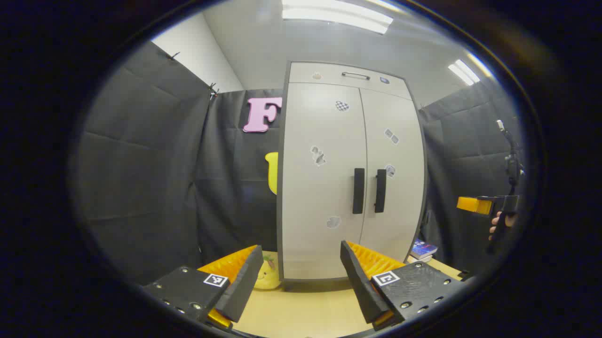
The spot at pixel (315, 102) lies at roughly 46.9 cm from the camera.
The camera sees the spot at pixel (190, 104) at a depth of 78.1 cm.
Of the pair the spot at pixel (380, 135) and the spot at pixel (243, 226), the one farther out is the spot at pixel (243, 226).
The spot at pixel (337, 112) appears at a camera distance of 46.8 cm.
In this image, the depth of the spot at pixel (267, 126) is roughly 107.3 cm.
